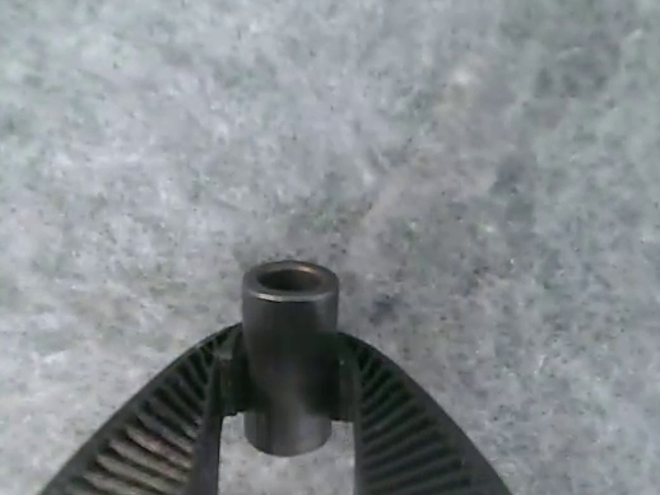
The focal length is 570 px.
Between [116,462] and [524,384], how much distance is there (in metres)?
0.088

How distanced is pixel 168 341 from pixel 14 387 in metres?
0.034

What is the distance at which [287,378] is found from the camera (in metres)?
0.108

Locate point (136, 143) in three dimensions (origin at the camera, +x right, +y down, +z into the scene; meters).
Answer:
(-0.039, -0.021, 0.116)

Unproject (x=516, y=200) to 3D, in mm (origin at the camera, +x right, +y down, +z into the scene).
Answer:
(40, -10, 122)

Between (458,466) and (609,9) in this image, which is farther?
(609,9)

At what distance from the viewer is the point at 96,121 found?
11.4cm

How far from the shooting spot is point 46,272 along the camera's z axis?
119mm

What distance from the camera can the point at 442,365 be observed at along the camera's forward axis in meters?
0.128

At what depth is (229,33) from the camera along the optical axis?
0.371 ft

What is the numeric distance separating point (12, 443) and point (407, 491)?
0.091 meters

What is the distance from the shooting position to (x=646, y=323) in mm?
130

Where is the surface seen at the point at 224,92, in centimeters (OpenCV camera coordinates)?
(-2.1, -3.1, 11.5)

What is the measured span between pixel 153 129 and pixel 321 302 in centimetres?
4.9

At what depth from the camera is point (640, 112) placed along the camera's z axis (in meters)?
0.121

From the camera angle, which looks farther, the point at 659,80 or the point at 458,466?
the point at 659,80

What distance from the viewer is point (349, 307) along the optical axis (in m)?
0.124

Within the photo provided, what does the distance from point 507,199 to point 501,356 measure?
0.116ft

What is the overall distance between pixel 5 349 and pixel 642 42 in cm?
14.7

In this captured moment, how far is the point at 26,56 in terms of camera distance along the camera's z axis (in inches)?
4.38

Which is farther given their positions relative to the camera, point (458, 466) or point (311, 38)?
point (311, 38)
